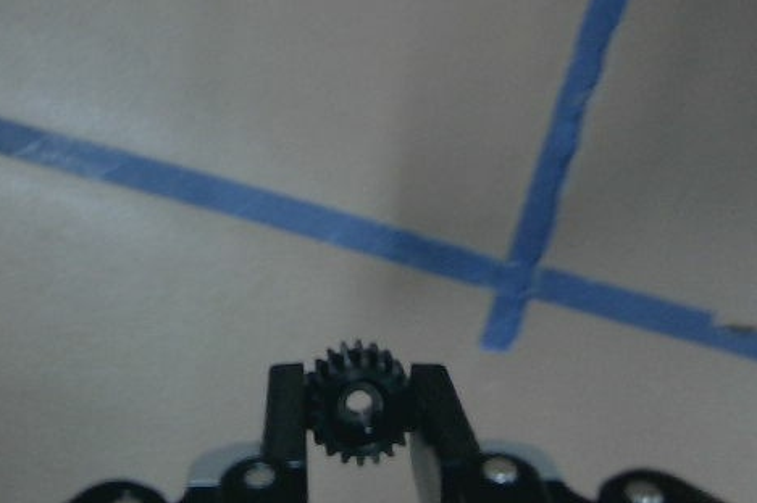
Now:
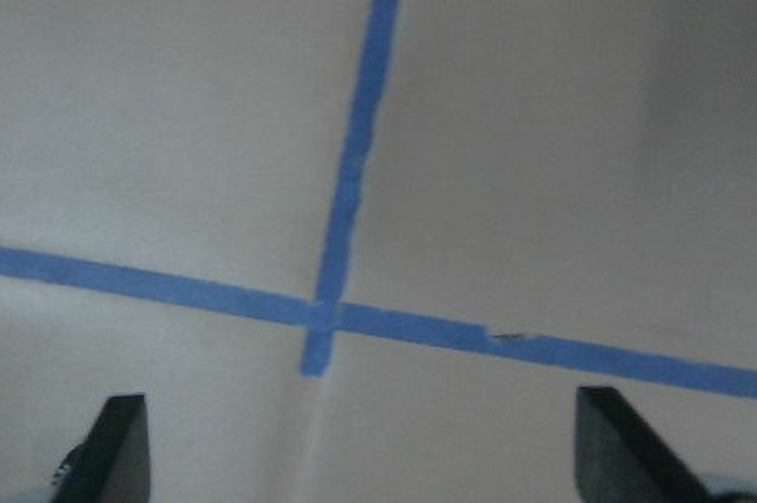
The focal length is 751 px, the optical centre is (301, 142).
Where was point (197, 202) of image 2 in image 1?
[381, 124]
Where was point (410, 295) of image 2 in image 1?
[627, 267]
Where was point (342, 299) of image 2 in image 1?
[542, 262]
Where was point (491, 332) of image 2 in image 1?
[719, 322]
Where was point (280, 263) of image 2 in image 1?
[471, 210]
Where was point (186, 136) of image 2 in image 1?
[378, 40]
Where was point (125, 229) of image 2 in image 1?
[287, 148]
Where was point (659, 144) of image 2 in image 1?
out of view
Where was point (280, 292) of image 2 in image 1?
[466, 245]
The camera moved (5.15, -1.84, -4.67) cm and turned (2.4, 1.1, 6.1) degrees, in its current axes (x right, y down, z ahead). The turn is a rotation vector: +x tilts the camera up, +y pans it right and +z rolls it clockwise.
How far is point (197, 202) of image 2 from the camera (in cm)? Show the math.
Same point in image 1: (381, 124)
Lens distortion: small
With the camera's turn undone = (381, 124) rotated by (-2.4, -1.1, -6.1) degrees = (366, 148)
Parallax in x = 366 - 197 = 169 px
Pixels from centre = 366 - 301 = 65 px
Depth = (focal length * move right - pixels from centre * move ahead) / parallax = (751 * 5.15 - 65 * (-4.67)) / 169 = (3867.65 - (-303.55)) / 169 = 4171.2 / 169 = 24.7 cm
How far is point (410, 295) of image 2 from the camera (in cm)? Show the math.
Same point in image 1: (627, 267)
Lens distortion: small
With the camera's turn undone = (627, 267) rotated by (-2.4, -1.1, -6.1) degrees = (625, 264)
Parallax in x = 625 - 410 = 215 px
Pixels from centre = 625 - 301 = 324 px
Depth = (focal length * move right - pixels from centre * move ahead) / parallax = (751 * 5.15 - 324 * (-4.67)) / 215 = (3867.65 - (-1513.08)) / 215 = 5380.73 / 215 = 25.0 cm
